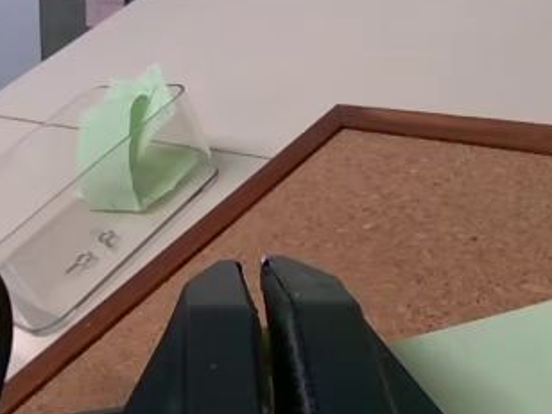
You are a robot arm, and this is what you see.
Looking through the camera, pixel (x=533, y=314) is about 9 centimetres away.
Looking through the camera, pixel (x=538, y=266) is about 24 centimetres away.
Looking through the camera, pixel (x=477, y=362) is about 8 centimetres away.
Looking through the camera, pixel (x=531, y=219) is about 26 centimetres away.
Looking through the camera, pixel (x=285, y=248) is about 30 centimetres away.
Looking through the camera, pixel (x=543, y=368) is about 9 centimetres away.
